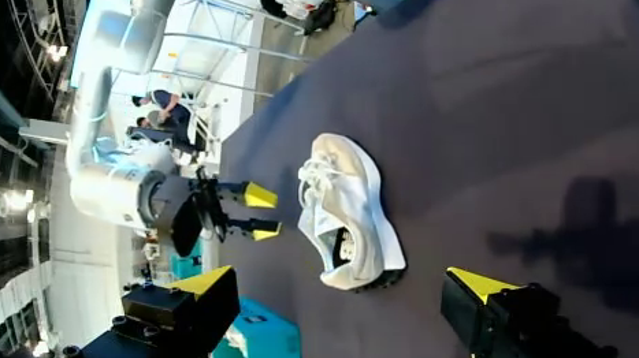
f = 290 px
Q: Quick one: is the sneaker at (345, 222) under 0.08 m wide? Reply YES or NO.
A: NO.
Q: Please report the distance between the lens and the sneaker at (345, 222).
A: About 0.401 m.
